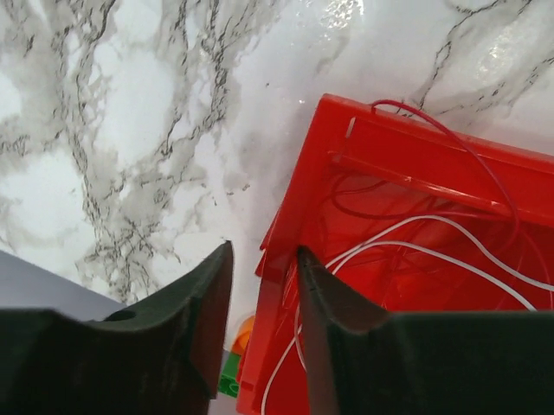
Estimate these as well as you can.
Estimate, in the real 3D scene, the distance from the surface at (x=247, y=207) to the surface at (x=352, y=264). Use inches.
3 inches

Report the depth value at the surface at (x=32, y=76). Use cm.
20 centimeters

